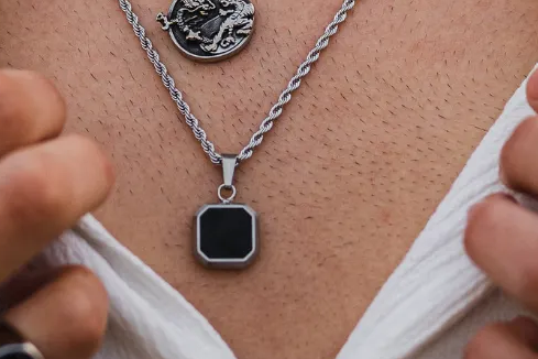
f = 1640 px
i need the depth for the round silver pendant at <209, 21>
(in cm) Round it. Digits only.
45

